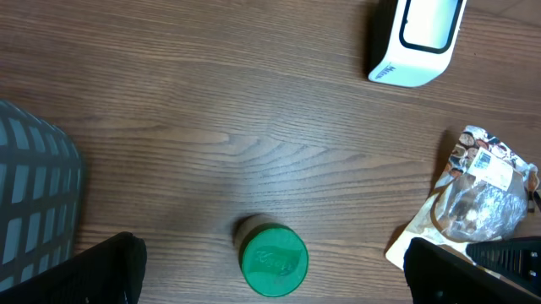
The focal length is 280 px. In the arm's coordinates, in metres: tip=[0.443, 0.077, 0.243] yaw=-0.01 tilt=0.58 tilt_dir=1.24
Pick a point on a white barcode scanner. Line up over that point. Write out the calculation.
White barcode scanner: at (416, 24)
Spot straight below the gripper: (228, 198)
Error right in the picture: about 0.210 m
Error up in the picture: about 0.211 m
Picture right, in the arm's axes = (cos(yaw), sin(yaw)) = (cos(-0.01), sin(-0.01)) = (1.000, -0.010)
Picture up, in the arm's axes = (-sin(yaw), cos(yaw)) = (0.010, 1.000)
Move = error right * picture right + error up * picture up = 0.210 * (1.000, -0.010) + 0.211 * (0.010, 1.000) = (0.212, 0.209) m
Goal = tip + move = (0.443, 0.077) + (0.212, 0.209) = (0.655, 0.286) m
Length of the move = sqrt(0.212^2 + 0.209^2) = 0.298 m
Lined up to begin with (within 0.02 m)? 0.298 >= 0.02, so no
